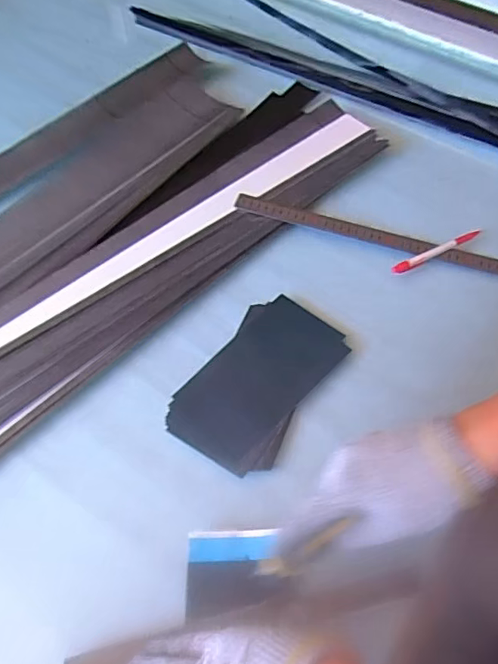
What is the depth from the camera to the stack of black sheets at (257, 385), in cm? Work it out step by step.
Edge pixels: (306, 309), (205, 456)
Real size across the line of sight ≈ 18.8 cm
Size in the image = √((306 − 205)² + (456 − 309)²) = 178 px
Focal length ≈ 500 px
Depth = focal length × real size ÷ size in the image = 500 × 18.8 ÷ 178 = 52.8 cm
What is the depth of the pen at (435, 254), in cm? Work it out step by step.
Edge pixels: (391, 272), (480, 232)
Real size across the line of sight ≈ 11.9 cm
Size in the image = √((480 − 391)² + (272 − 232)²) = 98 px
Depth = focal length × real size ÷ size in the image = 500 × 11.9 ÷ 98 = 60.7 cm
